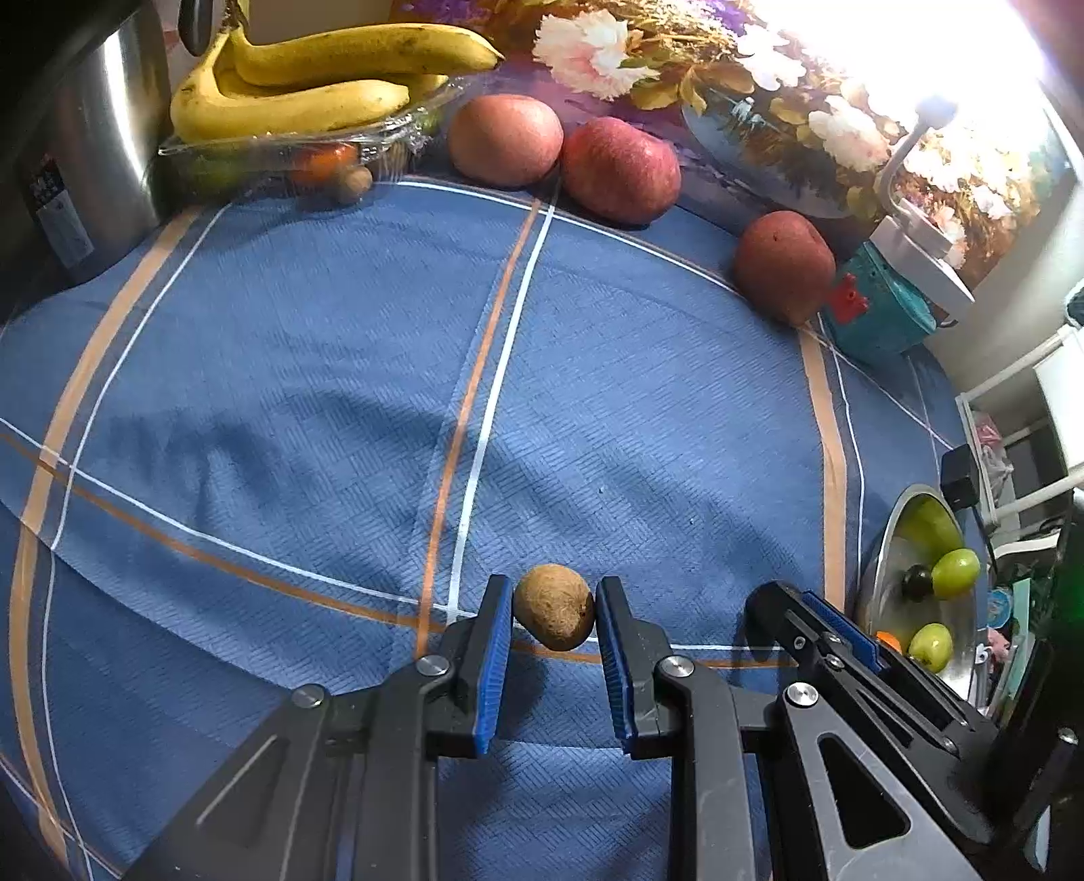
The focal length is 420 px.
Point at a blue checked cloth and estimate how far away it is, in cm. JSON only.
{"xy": [338, 406], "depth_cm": 14.8}
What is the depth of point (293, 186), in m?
0.17
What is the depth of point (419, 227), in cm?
18.8
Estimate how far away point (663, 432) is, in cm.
18.6
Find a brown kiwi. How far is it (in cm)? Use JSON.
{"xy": [554, 608], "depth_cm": 11.3}
